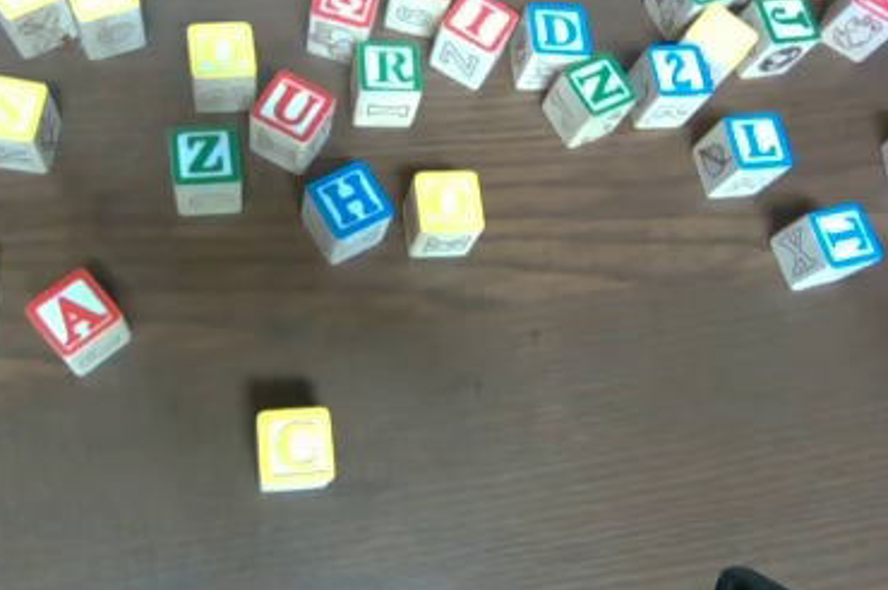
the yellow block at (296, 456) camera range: 31.1cm
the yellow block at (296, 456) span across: 2.9cm
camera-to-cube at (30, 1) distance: 35.8cm
